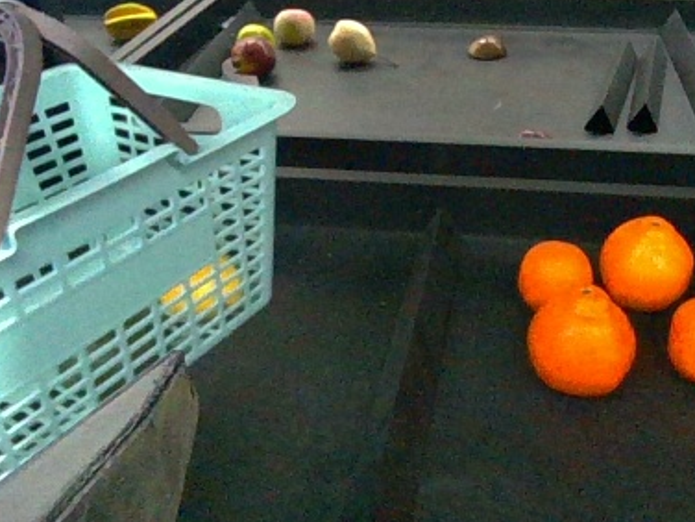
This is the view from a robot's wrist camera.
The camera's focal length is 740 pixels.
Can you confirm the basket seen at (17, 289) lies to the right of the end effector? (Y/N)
N

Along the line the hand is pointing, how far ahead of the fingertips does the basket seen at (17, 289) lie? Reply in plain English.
Along the tool axis, the basket seen at (17, 289) sits beyond the tool tip by 25.1 centimetres.

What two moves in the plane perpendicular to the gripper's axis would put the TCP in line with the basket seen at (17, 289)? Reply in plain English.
To center the basket seen at (17, 289) on the tool axis, the gripper moves 23.3 centimetres to the left and 17.4 centimetres down.

